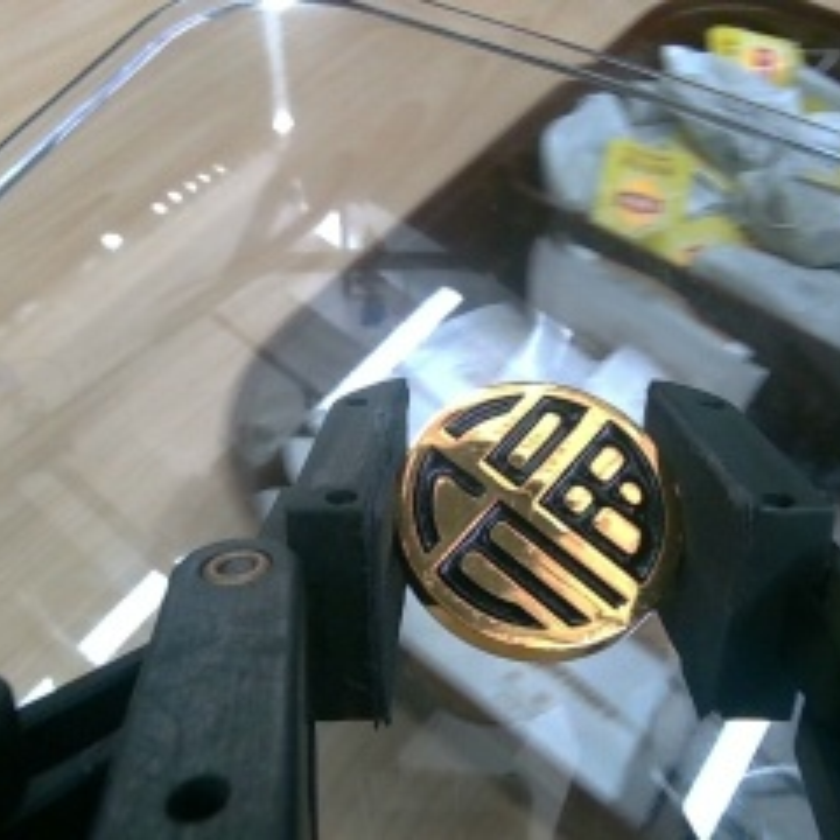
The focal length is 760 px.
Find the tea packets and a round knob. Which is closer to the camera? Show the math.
Tea packets: pixel (642, 180), depth ≈ 23.6 cm
Round knob: pixel (537, 523), depth ≈ 9.2 cm
Depths: 9.2 < 23.6
Closer to the camera: round knob
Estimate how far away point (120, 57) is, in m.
0.346
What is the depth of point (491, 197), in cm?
22.0
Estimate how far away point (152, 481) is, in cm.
23.0
